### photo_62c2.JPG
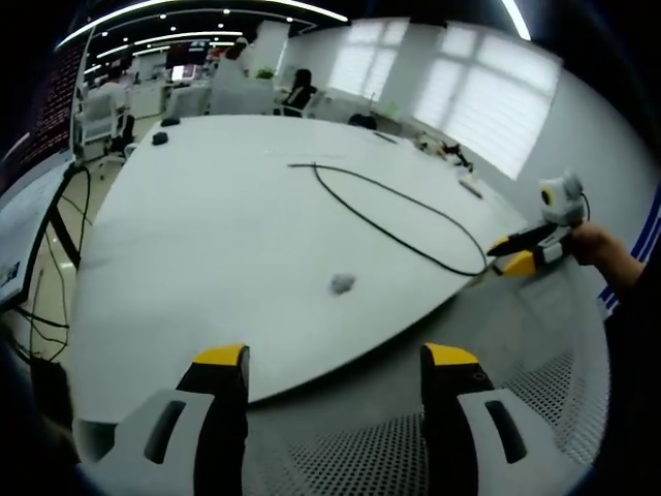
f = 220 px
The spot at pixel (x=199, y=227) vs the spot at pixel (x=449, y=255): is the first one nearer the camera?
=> Yes.
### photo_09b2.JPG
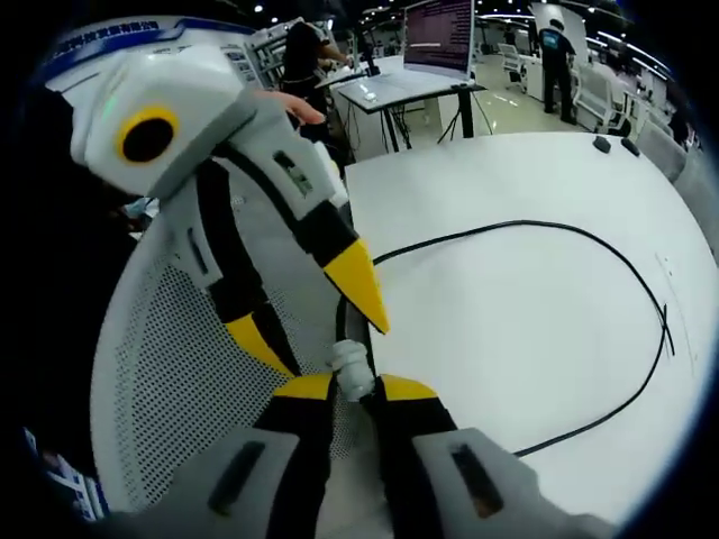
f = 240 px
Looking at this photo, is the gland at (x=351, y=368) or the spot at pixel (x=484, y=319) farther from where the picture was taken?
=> The spot at pixel (x=484, y=319).
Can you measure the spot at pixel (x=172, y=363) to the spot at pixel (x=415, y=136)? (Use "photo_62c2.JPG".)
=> Around 250.4 centimetres.
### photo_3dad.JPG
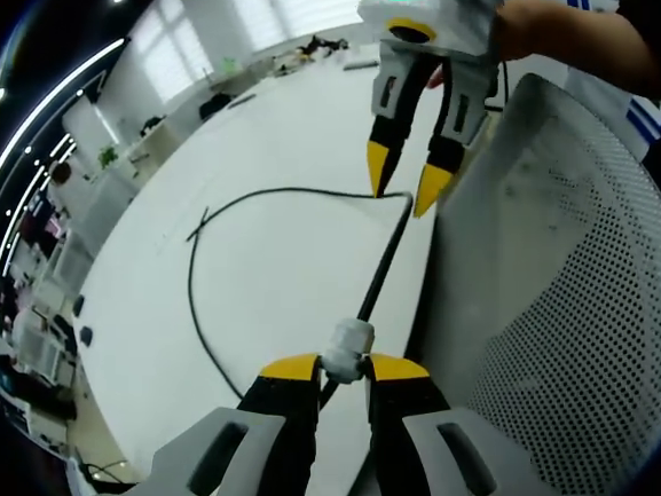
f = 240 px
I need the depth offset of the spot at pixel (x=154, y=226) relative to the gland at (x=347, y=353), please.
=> Around 45.9 centimetres.
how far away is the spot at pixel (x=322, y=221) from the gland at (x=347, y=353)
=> Around 28.1 centimetres.
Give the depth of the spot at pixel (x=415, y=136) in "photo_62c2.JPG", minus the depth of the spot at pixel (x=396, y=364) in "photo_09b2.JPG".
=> 176.3 centimetres.
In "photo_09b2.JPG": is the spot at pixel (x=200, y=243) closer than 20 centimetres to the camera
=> Yes.
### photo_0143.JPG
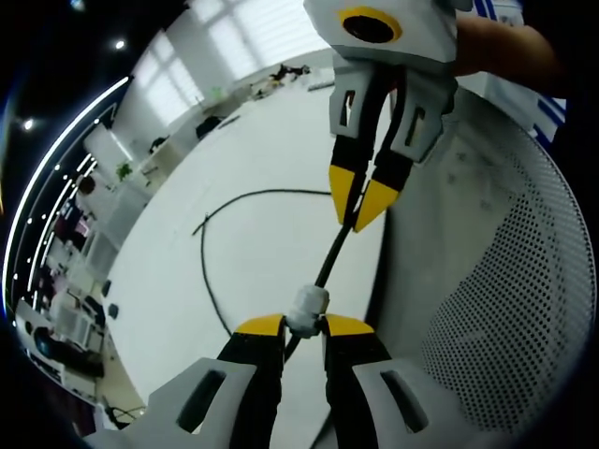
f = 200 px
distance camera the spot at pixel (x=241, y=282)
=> Around 34.0 centimetres.
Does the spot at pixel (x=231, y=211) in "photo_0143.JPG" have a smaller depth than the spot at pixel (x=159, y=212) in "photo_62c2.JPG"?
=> No.
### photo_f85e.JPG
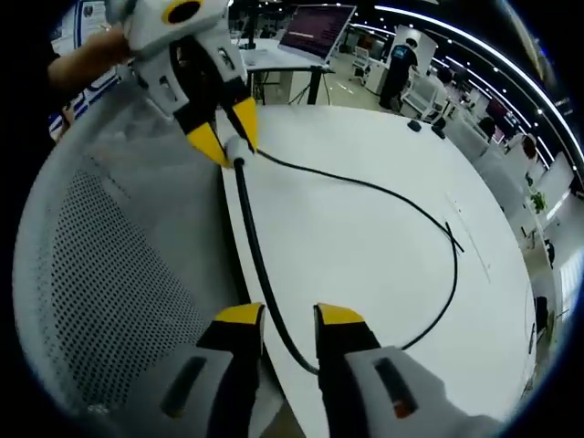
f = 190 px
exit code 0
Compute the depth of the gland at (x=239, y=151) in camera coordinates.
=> Around 13.7 centimetres.
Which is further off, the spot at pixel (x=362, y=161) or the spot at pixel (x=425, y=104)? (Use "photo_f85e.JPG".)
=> The spot at pixel (x=425, y=104).
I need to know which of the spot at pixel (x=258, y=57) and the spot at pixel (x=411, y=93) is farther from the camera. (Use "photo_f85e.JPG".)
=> The spot at pixel (x=411, y=93).
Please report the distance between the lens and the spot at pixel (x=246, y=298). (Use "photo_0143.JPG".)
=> Around 31.6 centimetres.
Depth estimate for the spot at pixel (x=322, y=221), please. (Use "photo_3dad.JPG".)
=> Around 37.3 centimetres.
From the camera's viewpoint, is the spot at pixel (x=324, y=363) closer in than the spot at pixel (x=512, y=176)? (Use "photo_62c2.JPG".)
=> Yes.
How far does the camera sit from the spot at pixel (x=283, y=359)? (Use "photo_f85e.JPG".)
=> Around 19.3 centimetres.
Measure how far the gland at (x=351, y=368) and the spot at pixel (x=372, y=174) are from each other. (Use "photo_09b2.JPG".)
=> Around 42.4 centimetres.
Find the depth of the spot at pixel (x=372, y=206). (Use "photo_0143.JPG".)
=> Around 12.7 centimetres.
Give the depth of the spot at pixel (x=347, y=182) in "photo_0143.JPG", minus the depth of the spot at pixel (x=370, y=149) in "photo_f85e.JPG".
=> -32.6 centimetres.
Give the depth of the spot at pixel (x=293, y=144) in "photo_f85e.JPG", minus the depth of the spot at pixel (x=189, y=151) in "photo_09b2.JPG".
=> 33.8 centimetres.
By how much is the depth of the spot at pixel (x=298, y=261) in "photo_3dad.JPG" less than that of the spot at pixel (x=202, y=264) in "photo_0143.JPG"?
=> 6.3 centimetres.
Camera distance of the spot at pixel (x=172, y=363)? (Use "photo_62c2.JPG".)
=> Around 16.1 centimetres.
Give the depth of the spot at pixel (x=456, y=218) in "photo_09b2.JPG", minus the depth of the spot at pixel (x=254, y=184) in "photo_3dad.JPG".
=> -16.3 centimetres.
